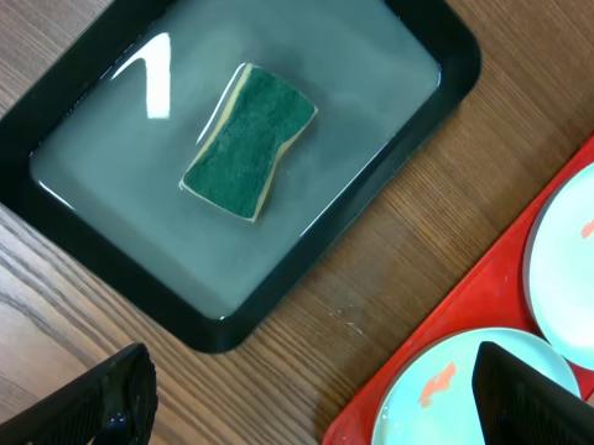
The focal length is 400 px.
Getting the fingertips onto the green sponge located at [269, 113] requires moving 3 cm left, 2 cm up and 19 cm forward.
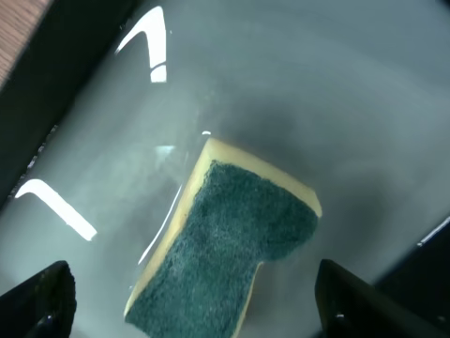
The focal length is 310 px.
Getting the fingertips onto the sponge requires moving 2 cm right, 1 cm up and 3 cm forward.
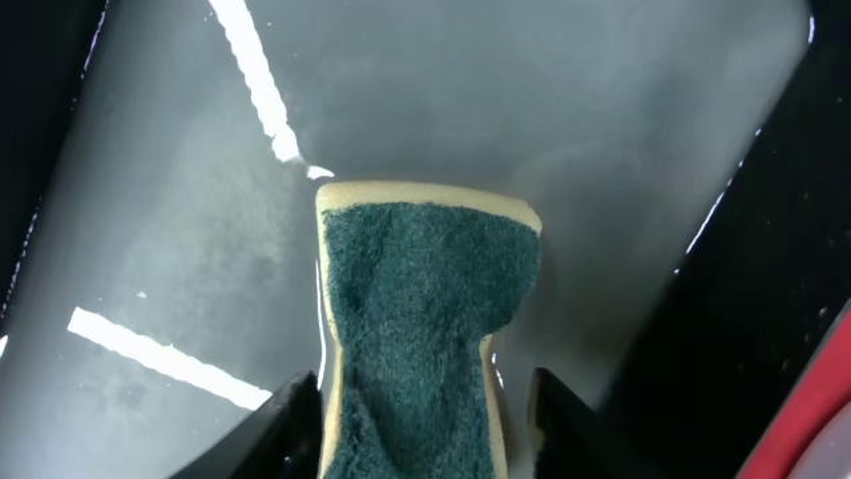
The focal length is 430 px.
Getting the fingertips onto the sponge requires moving 0 cm right, 3 cm up and 1 cm forward.
